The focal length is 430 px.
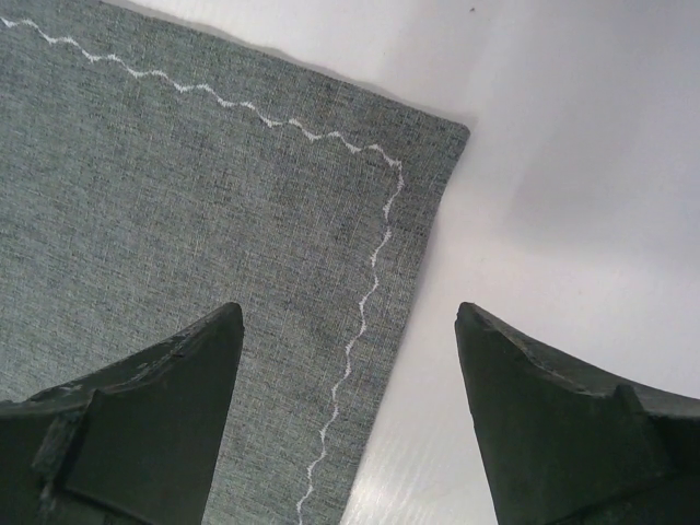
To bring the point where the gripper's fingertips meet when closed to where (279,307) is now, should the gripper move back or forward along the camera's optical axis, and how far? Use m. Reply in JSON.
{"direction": "forward", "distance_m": 0.050}

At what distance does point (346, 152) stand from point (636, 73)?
116 millimetres

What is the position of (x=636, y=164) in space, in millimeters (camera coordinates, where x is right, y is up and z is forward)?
(111, 38, 166)

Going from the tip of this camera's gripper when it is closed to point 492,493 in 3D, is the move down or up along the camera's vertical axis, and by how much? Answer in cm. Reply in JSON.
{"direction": "down", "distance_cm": 4.5}

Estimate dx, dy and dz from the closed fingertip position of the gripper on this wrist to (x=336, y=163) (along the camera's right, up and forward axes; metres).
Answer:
(-0.006, 0.059, 0.035)

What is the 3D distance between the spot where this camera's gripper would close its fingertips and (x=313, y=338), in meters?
0.056

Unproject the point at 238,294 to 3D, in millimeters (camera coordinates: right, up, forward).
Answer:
(-54, -15, 202)

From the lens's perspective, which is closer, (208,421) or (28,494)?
(28,494)

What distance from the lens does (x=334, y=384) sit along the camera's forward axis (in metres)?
0.202

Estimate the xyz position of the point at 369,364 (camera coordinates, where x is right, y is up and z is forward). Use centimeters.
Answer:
(0.7, -4.7, 19.7)

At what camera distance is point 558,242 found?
174 millimetres

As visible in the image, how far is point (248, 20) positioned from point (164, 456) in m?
0.176

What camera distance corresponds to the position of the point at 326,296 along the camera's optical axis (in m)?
0.196

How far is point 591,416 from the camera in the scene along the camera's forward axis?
66 millimetres

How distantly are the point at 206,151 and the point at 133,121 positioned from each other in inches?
1.48

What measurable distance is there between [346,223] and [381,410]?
8.9 centimetres

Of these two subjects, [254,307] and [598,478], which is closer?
[598,478]

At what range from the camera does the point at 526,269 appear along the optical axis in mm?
178

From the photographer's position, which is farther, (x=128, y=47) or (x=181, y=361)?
(x=128, y=47)

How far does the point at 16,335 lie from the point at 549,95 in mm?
287

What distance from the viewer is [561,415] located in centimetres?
7.6

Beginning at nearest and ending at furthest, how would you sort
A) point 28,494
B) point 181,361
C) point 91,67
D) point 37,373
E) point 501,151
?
point 28,494 → point 181,361 → point 501,151 → point 91,67 → point 37,373

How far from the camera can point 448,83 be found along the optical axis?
0.173 meters

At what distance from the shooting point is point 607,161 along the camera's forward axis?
0.548 ft

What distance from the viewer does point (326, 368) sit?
7.91 inches

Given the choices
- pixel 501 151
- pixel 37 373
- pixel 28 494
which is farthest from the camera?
pixel 37 373

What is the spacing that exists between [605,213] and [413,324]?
90 mm
